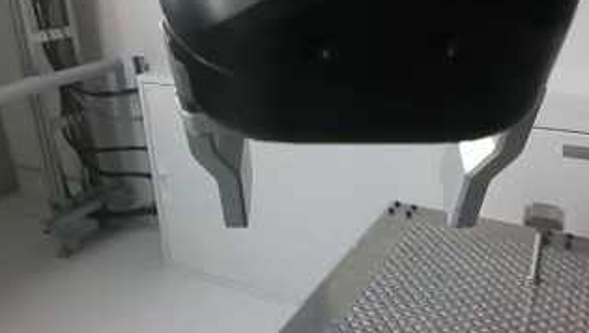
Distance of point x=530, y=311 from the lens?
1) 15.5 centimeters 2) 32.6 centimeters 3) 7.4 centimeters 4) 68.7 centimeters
4) 68.7 centimeters
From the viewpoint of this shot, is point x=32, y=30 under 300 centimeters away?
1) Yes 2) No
1) Yes
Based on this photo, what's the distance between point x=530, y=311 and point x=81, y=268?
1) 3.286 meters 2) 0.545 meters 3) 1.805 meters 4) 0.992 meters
3) 1.805 meters
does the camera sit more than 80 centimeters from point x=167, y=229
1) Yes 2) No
1) Yes
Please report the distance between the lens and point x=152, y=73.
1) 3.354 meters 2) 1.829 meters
2) 1.829 meters
